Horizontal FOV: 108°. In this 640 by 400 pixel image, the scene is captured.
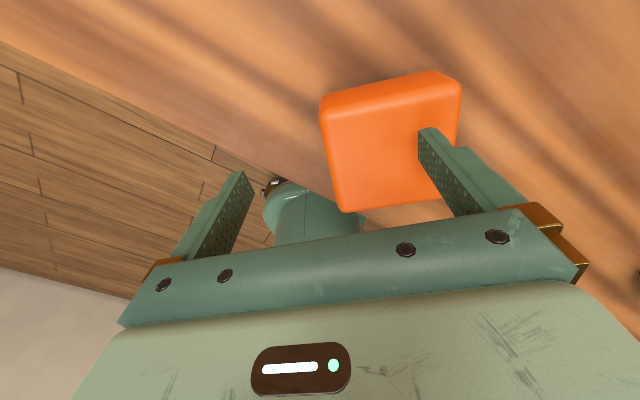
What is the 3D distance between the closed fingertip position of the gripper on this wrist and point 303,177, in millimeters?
86

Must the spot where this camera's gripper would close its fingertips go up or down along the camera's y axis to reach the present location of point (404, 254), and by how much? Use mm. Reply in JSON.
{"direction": "down", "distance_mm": 36}

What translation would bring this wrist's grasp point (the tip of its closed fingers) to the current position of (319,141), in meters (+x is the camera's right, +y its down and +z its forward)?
(-0.006, -0.030, 0.059)

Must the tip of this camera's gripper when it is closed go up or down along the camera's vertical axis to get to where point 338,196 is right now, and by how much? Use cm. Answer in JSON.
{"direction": "down", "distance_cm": 2.0}

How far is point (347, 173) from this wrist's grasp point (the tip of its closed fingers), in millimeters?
26

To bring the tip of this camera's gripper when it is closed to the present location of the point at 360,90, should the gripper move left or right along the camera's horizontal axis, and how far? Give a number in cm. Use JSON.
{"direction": "right", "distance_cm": 2.3}

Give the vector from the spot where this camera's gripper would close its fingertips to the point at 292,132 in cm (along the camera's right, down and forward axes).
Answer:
(-3.0, -3.7, 5.4)

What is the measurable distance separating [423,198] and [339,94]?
0.336 feet

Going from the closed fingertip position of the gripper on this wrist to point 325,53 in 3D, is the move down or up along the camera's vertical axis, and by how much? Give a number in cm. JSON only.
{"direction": "up", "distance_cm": 8.3}

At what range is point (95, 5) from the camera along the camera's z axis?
0.506ft

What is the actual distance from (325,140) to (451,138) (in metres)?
0.084

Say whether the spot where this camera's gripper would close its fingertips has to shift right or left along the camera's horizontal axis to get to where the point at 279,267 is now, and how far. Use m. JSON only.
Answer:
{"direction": "left", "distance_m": 0.016}

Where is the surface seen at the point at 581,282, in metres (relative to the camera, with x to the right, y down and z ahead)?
(0.374, 0.118, 0.333)

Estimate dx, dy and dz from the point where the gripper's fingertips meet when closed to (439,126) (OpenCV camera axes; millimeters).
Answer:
(71, -24, -2)

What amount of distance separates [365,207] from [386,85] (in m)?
0.091

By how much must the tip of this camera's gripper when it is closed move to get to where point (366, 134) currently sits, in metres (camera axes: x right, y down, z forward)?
(0.025, -0.020, 0.002)

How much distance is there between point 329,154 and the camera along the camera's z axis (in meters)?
0.165

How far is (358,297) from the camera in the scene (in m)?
0.053

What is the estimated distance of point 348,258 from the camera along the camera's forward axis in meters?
0.061

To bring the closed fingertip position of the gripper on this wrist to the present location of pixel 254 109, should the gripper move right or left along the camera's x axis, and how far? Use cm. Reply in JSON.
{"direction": "left", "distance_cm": 6.0}
